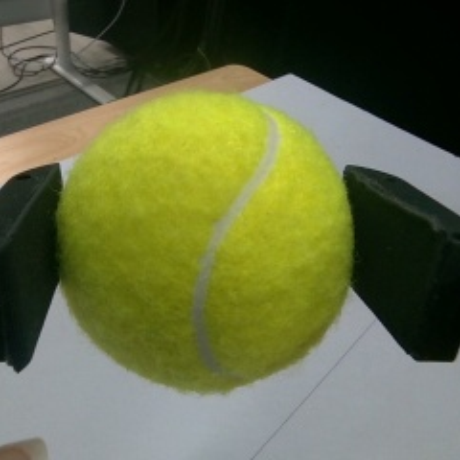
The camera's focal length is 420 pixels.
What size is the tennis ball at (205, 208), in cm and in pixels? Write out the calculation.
True span ≈ 6.7 cm
Endpoints: (205, 92), (205, 391)
Apparent span = 391 − 92 = 299 px
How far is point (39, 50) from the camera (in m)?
2.193
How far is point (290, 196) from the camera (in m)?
0.082
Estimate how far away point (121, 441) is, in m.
0.231
